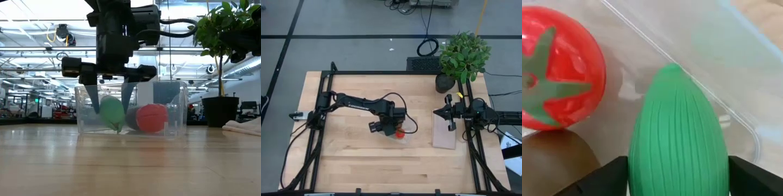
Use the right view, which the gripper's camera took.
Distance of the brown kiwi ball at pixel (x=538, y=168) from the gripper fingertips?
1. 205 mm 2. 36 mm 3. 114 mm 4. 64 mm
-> 4
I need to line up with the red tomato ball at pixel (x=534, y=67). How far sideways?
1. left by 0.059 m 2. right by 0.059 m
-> 1
